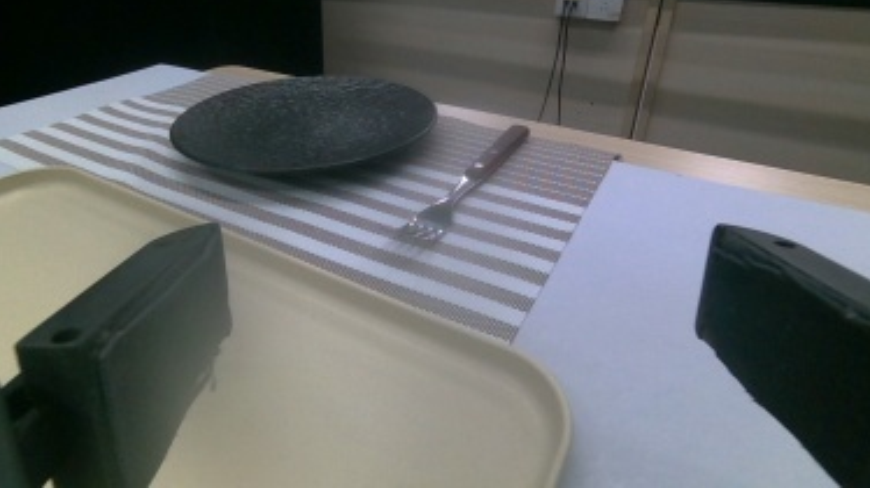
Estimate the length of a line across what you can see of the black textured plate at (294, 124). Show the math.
Physical size ≈ 20.2 cm
Opposite edges: (170, 137), (436, 110)
Size in the image = √((436 − 170)² + (137 − 110)²) = 267 px
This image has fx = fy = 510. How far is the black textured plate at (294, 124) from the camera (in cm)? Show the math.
Depth = focal length × physical size ÷ size in the image = 510 × 20.2 ÷ 267 = 38.6 cm
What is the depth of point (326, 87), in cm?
48.0
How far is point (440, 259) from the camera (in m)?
0.28
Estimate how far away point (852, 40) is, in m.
1.13
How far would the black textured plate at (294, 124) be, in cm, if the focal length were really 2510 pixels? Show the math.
Depth = focal length × physical size ÷ size in the image = 2510 × 20.2 ÷ 267 = 189.9 cm
